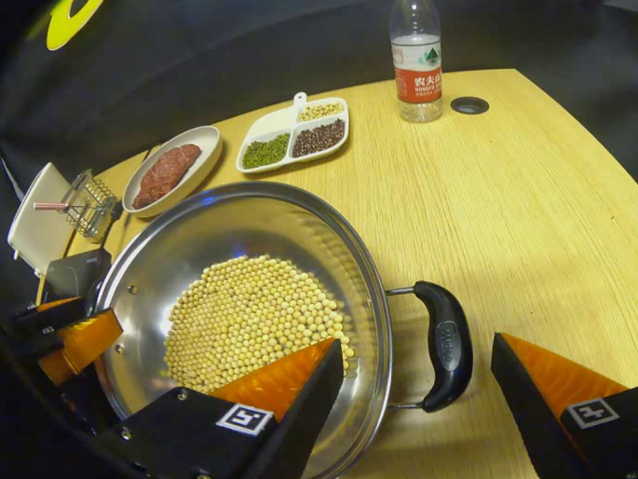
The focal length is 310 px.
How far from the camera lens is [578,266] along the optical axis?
16.6 cm

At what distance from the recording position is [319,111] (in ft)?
1.377

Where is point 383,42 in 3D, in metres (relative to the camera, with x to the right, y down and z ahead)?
(0.078, -0.365, 0.384)

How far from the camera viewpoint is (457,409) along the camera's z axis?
149 mm

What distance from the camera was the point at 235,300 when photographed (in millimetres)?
264

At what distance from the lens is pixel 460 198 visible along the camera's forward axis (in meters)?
0.247

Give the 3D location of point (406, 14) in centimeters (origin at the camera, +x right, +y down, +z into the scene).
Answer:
(7.1, -28.0, 23.1)

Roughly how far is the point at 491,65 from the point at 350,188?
390mm

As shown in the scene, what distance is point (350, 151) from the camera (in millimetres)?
346

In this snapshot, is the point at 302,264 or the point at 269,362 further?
the point at 302,264

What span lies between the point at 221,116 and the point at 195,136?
3.25 inches

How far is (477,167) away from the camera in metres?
0.264

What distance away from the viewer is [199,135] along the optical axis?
1.611 ft

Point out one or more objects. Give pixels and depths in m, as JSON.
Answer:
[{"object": "pot", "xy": [213, 237], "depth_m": 0.279}]

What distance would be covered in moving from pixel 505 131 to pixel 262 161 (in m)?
0.310

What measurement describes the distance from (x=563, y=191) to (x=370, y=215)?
19.2cm

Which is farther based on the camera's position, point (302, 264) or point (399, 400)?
point (302, 264)

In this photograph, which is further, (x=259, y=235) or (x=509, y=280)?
(x=259, y=235)
